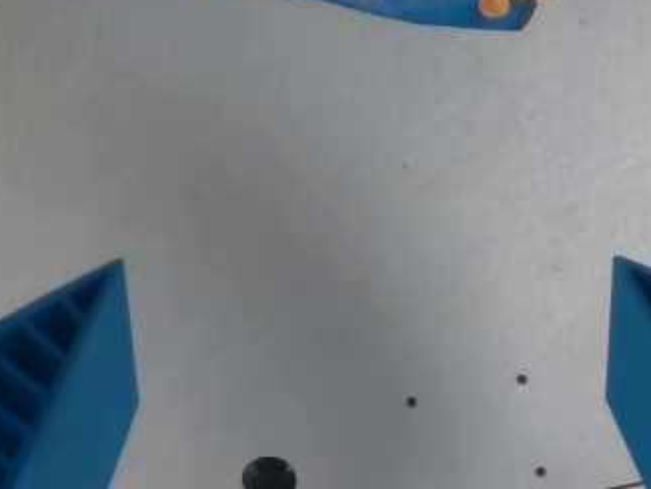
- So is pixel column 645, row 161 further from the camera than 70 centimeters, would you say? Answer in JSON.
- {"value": false}
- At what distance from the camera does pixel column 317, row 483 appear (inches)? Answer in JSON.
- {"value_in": 15.7}
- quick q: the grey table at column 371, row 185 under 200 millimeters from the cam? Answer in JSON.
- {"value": false}
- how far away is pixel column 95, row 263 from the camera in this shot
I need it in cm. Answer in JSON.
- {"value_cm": 36.8}
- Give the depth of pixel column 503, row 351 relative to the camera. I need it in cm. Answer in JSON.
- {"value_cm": 37.7}
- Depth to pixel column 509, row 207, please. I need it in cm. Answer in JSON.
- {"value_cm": 35.8}
